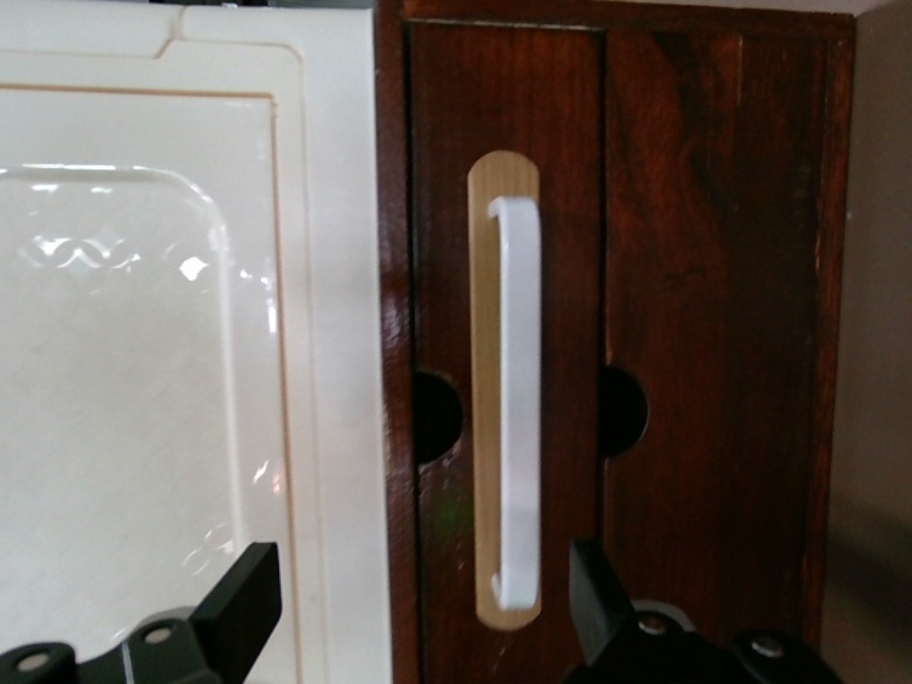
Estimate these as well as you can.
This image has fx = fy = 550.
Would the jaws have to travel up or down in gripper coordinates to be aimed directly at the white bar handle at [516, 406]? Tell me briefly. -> Move the gripper up.
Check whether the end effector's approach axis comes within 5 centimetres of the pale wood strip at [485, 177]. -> No
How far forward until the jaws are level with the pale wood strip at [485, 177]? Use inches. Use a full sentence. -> The fingertips would come level with the pale wood strip at [485, 177] after a forward move of 3.1 inches.
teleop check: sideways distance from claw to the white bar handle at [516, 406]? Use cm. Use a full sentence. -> The left/right displacement of the white bar handle at [516, 406] relative to the tool tip is 3.3 centimetres to the right.
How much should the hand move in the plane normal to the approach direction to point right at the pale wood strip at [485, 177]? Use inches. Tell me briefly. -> Shift 0.9 inches to the right and 4.4 inches up.
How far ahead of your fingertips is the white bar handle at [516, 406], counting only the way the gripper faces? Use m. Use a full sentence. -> Along where the gripper points, the separation between its tips and the white bar handle at [516, 406] is 0.047 metres.
